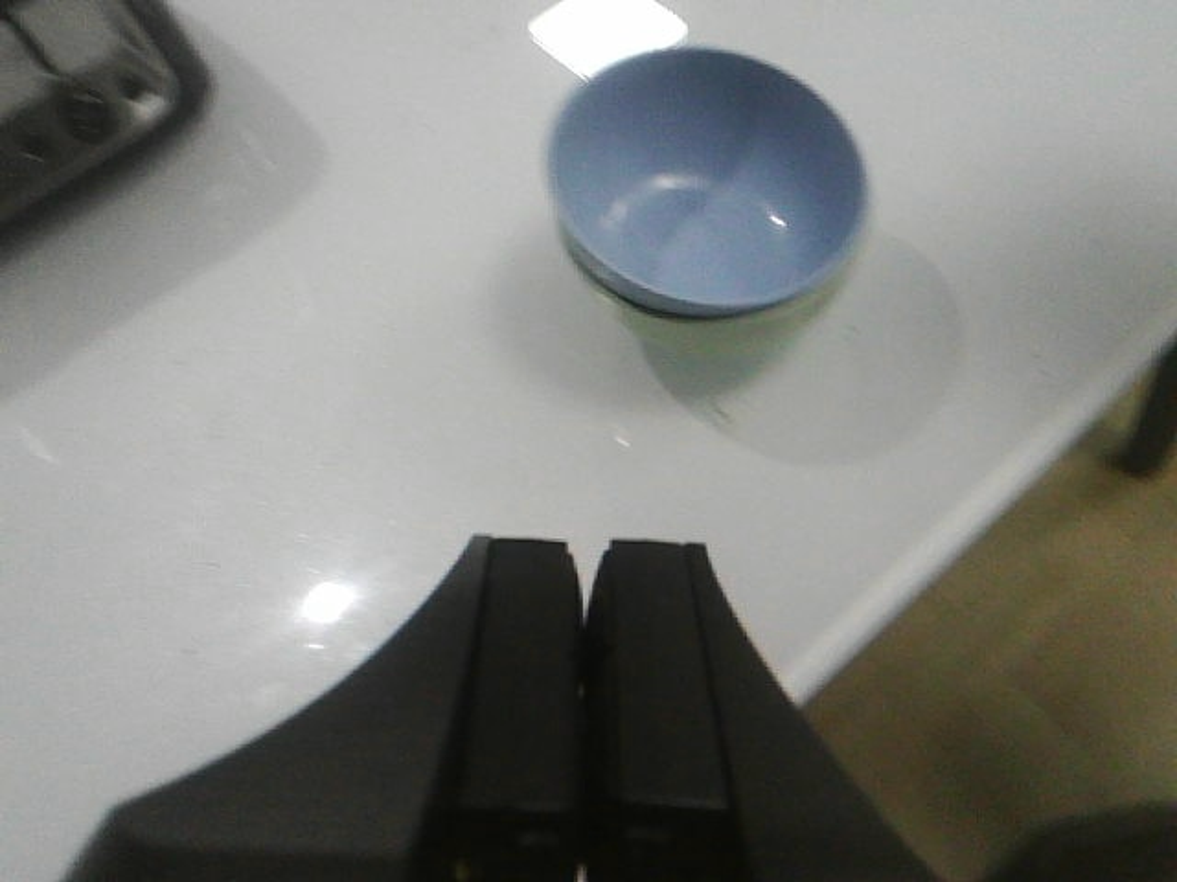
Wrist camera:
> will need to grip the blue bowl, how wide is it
About 13.0 cm
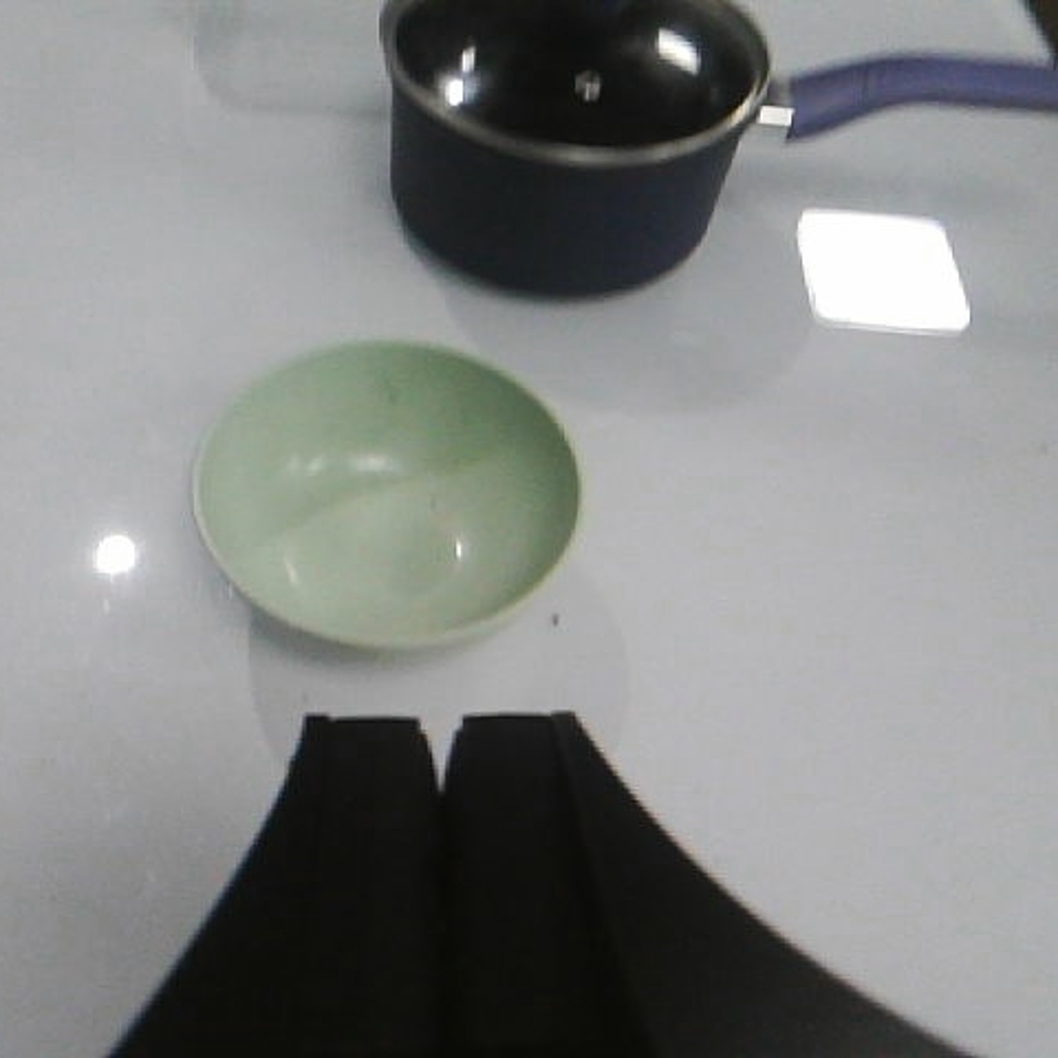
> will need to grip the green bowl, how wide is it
About 13.4 cm
